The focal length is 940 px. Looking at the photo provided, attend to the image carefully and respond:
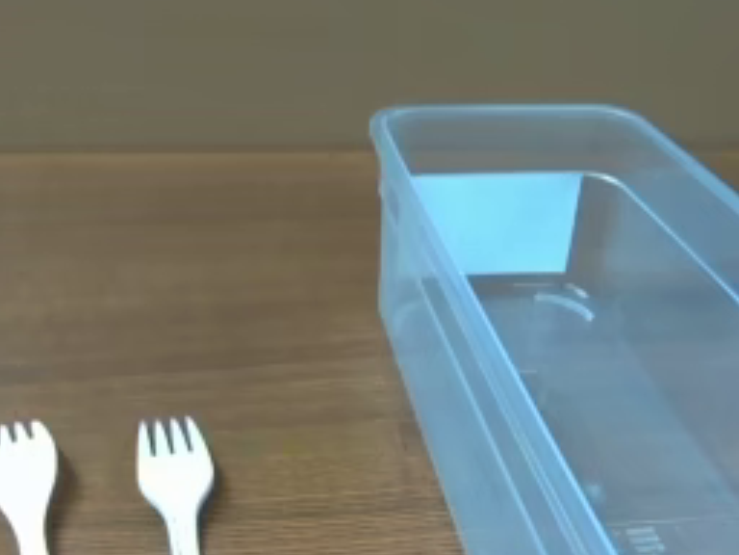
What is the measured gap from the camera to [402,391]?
0.415 m

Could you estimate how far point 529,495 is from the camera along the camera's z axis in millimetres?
247

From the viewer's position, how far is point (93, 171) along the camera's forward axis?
58.7 cm

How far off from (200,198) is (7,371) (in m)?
0.189

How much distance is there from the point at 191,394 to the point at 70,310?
0.091 metres

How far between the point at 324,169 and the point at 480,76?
4.86 inches

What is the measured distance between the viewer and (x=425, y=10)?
23.57 inches

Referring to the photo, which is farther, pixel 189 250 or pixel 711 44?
pixel 711 44

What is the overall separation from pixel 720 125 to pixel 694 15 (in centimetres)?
9.0

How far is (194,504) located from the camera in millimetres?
342

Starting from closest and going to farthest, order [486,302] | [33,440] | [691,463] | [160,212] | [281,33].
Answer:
[33,440] < [691,463] < [486,302] < [160,212] < [281,33]

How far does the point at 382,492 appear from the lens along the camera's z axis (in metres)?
0.362

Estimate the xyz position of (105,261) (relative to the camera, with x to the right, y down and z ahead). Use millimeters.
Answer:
(-141, -9, 493)

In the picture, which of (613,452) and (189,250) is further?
(189,250)

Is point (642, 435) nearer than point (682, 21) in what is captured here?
Yes

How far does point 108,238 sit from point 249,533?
232 millimetres

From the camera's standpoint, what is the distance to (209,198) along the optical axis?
565 mm

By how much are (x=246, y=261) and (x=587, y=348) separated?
0.182m

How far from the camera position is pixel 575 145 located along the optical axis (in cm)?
45.4

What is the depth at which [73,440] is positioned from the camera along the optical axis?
0.374 m

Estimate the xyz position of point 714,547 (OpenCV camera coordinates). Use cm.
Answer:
(12.5, 9.8, 34.8)

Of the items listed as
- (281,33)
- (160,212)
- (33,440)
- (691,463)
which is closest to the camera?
(33,440)

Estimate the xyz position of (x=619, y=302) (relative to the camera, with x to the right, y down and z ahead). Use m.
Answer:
(0.125, 0.012, 0.476)
